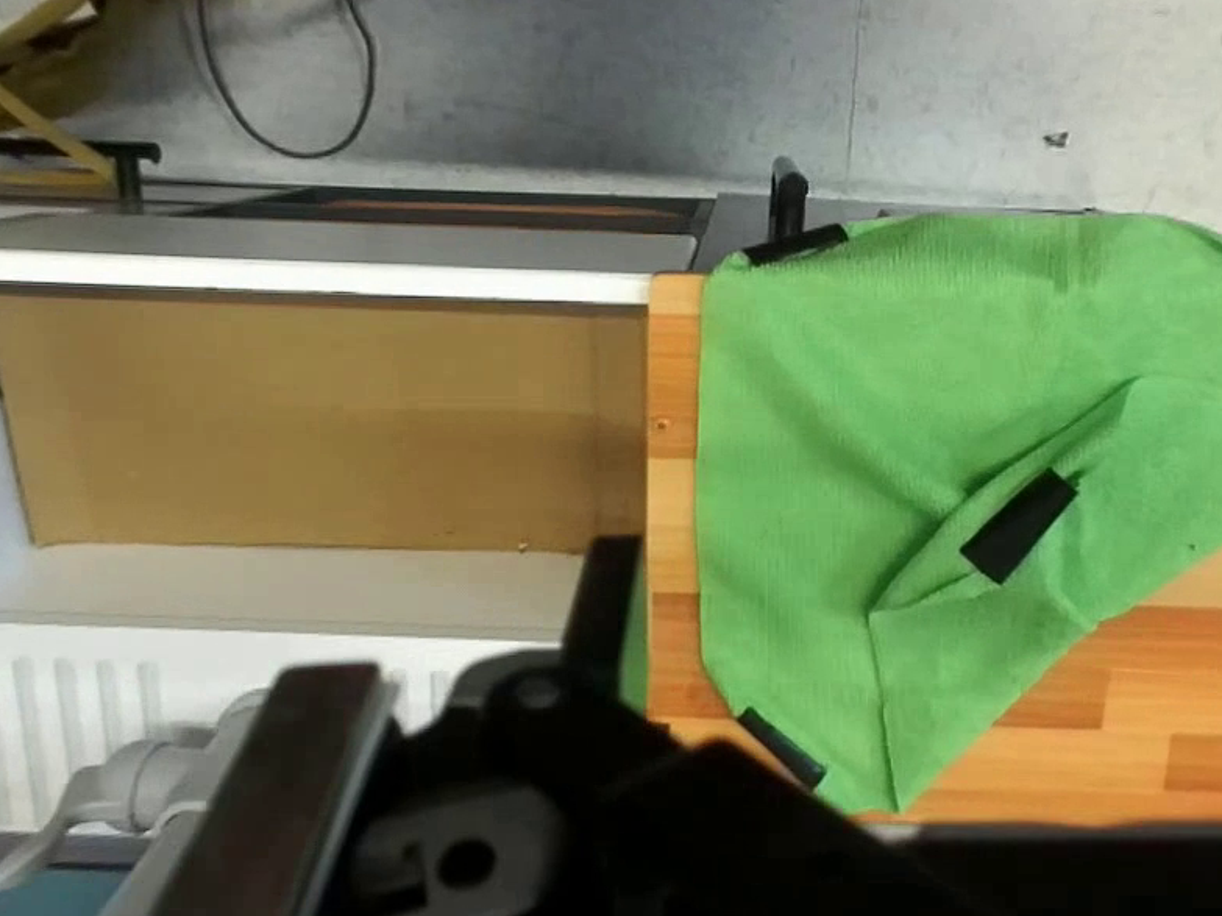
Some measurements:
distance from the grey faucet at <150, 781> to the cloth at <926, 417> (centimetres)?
39.0 cm

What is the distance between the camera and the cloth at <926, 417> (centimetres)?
47.8 cm

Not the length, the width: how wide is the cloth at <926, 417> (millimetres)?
271 mm

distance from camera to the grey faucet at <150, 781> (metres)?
0.526 m

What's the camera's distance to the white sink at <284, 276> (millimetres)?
507 mm

